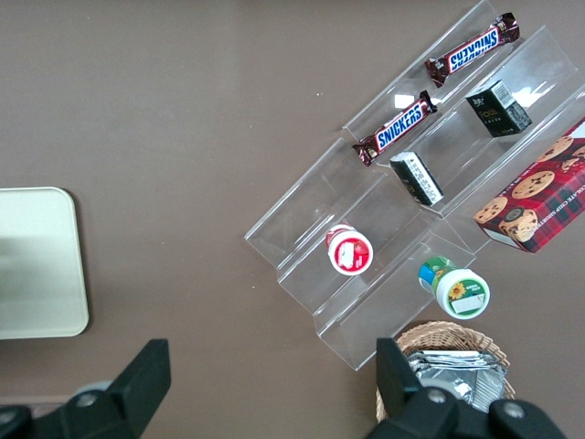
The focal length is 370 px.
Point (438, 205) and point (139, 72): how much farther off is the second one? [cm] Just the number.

11.5

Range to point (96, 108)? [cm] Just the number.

57.8

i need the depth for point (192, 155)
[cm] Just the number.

59.0

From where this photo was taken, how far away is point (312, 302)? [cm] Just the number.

59.4

